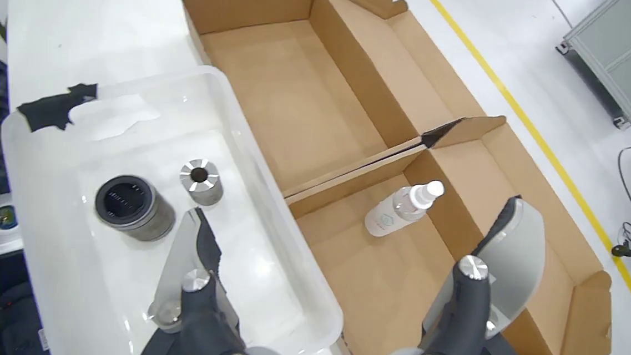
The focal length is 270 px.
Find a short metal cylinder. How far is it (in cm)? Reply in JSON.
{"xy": [129, 203], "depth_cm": 27.0}
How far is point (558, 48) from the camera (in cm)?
211.0
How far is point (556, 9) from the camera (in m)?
2.442
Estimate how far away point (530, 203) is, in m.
0.461
